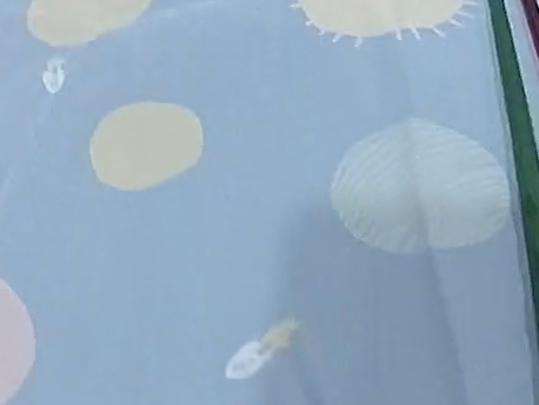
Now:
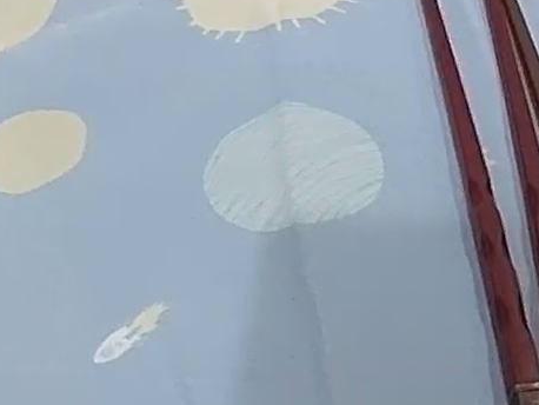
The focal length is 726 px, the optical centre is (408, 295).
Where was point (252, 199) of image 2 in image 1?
[383, 218]
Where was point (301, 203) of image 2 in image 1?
[433, 225]
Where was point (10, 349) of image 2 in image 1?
[132, 357]
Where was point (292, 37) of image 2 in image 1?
[412, 48]
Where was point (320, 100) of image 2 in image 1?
[445, 118]
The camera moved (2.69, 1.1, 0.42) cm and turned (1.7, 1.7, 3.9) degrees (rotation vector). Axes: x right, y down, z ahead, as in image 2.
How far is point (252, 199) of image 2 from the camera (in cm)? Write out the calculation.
In image 1: (383, 218)
Lens distortion: small
With the camera's turn undone = (383, 218) rotated by (-1.7, -1.7, -3.9) degrees = (357, 242)
Shift in x = 357 - 252 = 105 px
Pixels from centre = 357 - 408 = -51 px
Depth = (focal length * move right - pixels from centre * move ahead) / shift = (726 * 2.69 - (-51) * 0.42) / 105 = (1952.94 - (-21.42)) / 105 = 1974.36 / 105 = 18.8 cm
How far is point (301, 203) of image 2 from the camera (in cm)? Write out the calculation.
In image 1: (433, 225)
Lens distortion: small
With the camera's turn undone = (433, 225) rotated by (-1.7, -1.7, -3.9) degrees = (407, 246)
Shift in x = 407 - 301 = 106 px
Pixels from centre = 407 - 408 = -1 px
Depth = (focal length * move right - pixels from centre * move ahead) / shift = (726 * 2.69 - (-1) * 0.42) / 106 = (1952.94 - (-0.42)) / 106 = 1953.36 / 106 = 18.4 cm
